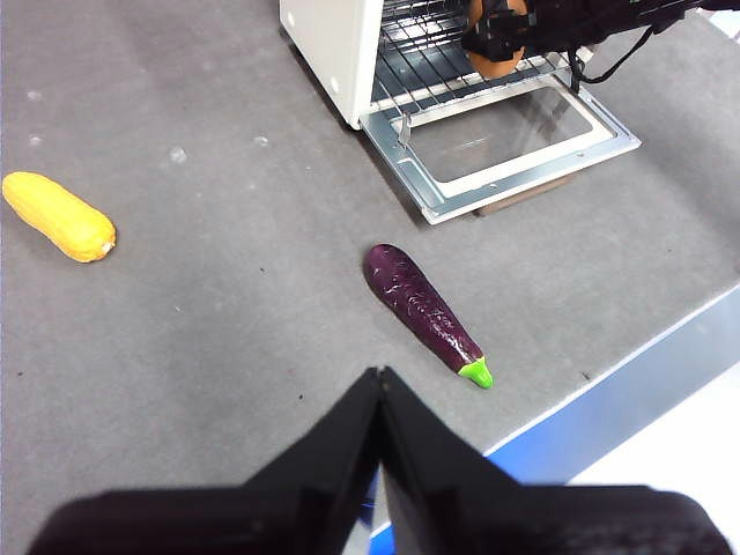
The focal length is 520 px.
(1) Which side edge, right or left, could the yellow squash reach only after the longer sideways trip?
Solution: right
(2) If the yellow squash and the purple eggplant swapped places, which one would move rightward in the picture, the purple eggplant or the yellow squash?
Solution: the yellow squash
